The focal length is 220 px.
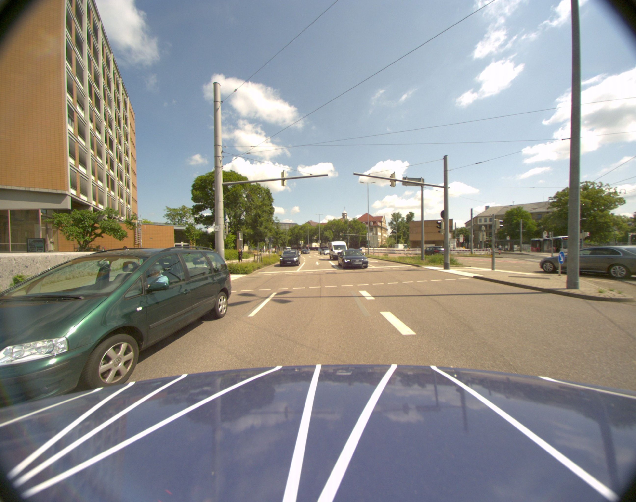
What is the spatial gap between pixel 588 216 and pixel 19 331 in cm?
10473

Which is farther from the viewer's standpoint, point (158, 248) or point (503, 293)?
point (158, 248)

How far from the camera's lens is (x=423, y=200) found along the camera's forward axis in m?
20.4

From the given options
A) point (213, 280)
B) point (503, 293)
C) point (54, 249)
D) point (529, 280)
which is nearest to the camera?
point (213, 280)

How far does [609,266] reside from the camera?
991 cm

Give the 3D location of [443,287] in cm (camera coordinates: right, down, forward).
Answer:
(511, 140, 921)

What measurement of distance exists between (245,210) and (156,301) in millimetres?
56724

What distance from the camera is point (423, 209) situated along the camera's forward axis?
2038cm

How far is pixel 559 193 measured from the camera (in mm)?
69923

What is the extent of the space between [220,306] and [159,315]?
2140 mm

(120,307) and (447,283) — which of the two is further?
(447,283)

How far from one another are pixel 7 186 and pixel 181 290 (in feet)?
110

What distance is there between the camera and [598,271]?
10.2m

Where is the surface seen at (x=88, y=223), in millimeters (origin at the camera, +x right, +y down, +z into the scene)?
(-24521, -3182, 23734)

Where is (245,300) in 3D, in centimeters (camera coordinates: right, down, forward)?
(-261, 168, 792)

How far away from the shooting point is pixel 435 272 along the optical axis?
13.9 meters

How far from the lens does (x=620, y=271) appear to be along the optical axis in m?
9.49

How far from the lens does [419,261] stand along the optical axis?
20835 mm

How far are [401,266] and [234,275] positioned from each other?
13299 mm

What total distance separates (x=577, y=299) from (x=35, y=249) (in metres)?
37.0

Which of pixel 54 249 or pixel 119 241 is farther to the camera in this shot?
pixel 119 241

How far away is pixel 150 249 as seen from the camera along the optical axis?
31.1 metres

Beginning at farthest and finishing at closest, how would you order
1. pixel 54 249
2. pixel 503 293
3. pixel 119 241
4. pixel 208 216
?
pixel 208 216, pixel 119 241, pixel 54 249, pixel 503 293
